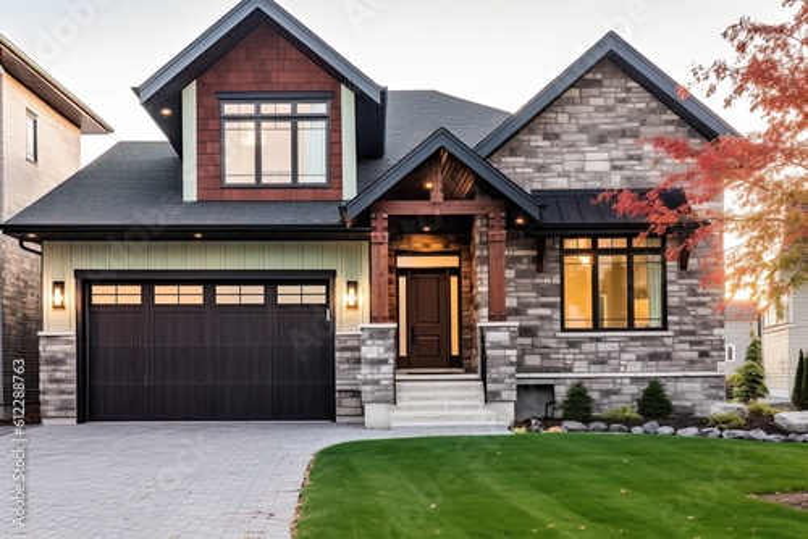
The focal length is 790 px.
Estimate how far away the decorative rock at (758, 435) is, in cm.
1134.4
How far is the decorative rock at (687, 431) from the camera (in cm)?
1172.7
